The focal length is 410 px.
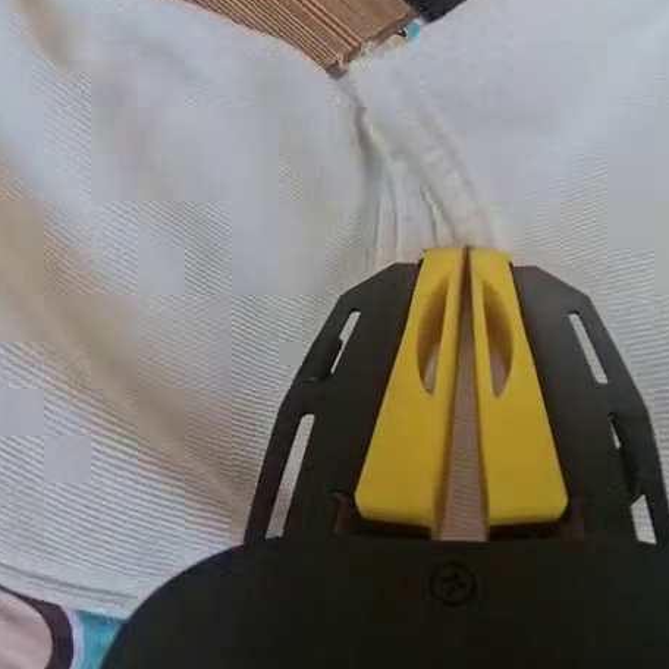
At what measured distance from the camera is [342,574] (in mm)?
56

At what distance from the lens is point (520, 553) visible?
0.051 m

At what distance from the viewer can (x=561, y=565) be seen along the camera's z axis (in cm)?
4.8

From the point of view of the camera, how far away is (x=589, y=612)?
42mm

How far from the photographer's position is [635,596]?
0.041 m

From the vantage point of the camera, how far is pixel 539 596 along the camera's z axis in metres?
0.046

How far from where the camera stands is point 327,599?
54 mm

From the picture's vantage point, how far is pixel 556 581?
0.046 m

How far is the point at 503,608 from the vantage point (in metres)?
0.046
